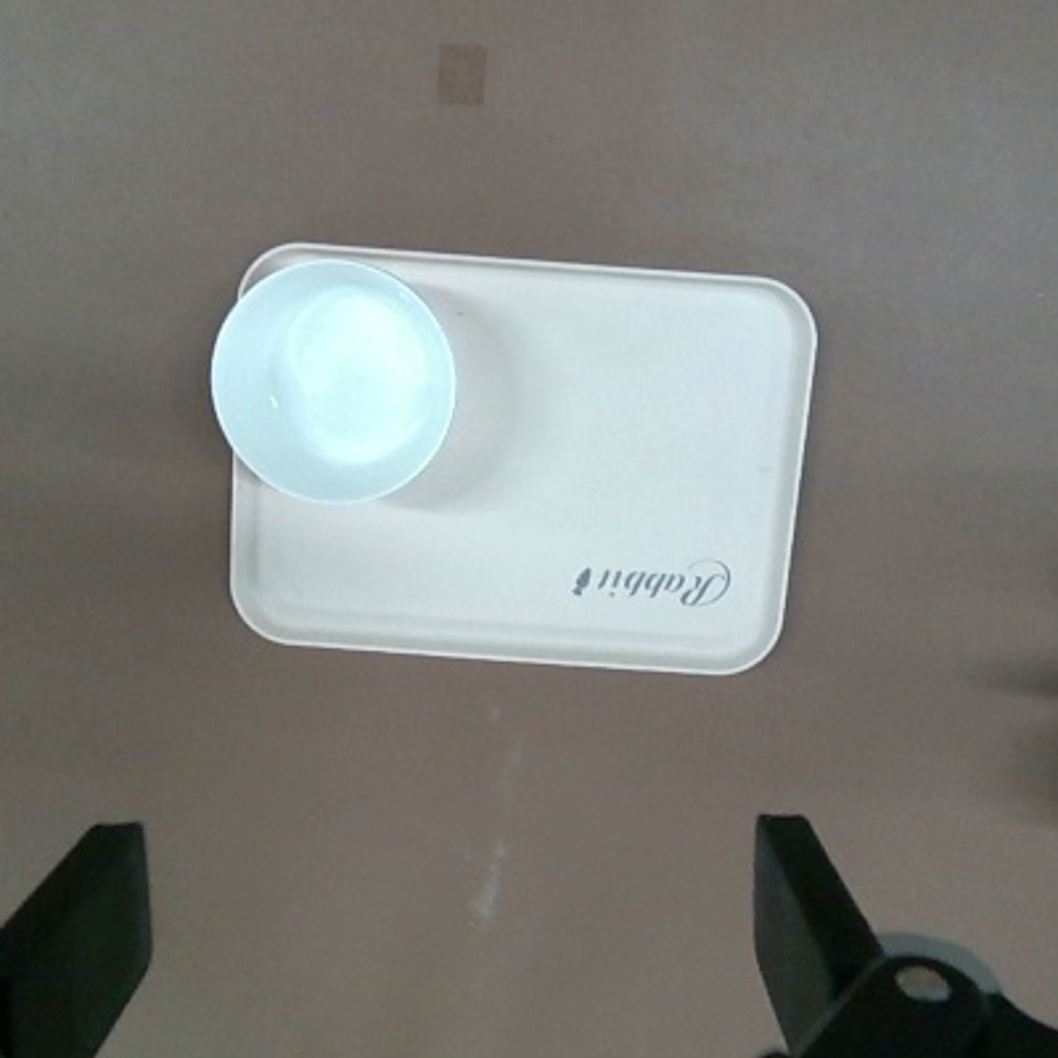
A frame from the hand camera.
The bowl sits 0.541m from the camera.
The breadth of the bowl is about 0.119m.
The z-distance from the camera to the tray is 0.562m.
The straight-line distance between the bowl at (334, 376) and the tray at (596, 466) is 0.149m.
